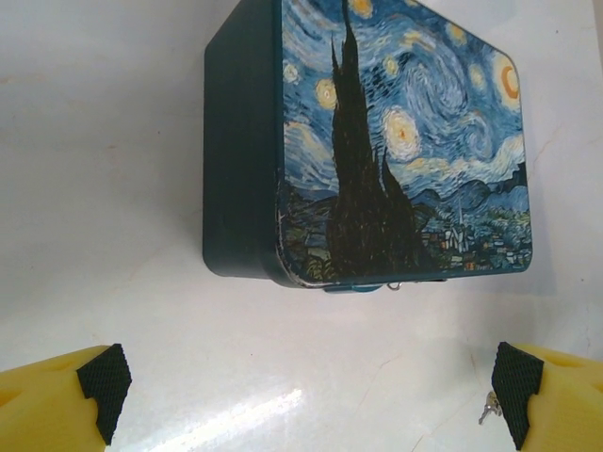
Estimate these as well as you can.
What's the tool-frame vertical offset between the gripper's line and the box @ (365, 157)?
That's 3.2 cm up, gripper frame.
Looking at the image, how far left or right of the fingertips is the box @ (365, 157)?
About 2.1 cm to the right, I think.
Suppose you drive the end effector forward by 10 cm. Would you still come up short of the box @ (365, 157)? Return a boolean.
False
